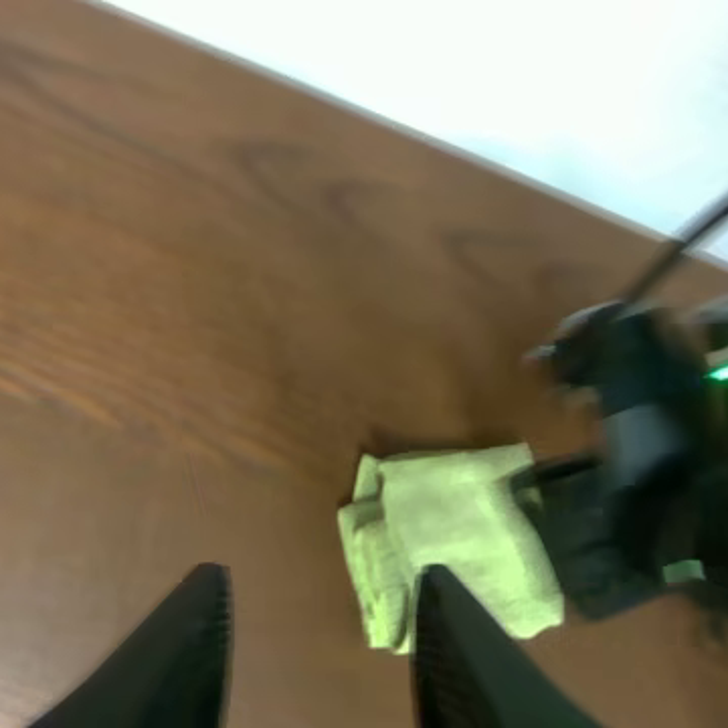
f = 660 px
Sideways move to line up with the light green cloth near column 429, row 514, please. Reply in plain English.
About 8.1 centimetres to the right, I think.
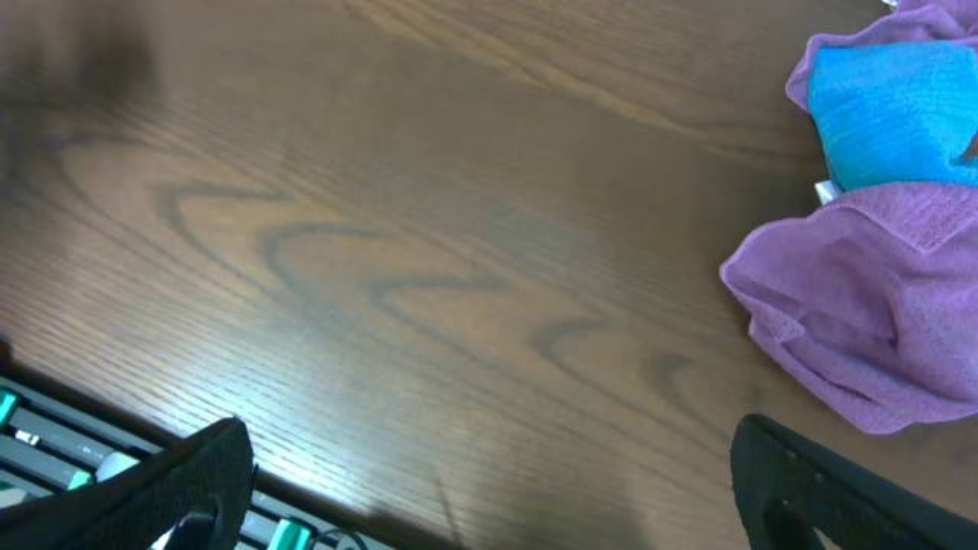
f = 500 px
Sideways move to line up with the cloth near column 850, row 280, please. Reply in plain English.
About 27.6 centimetres to the right, I think.
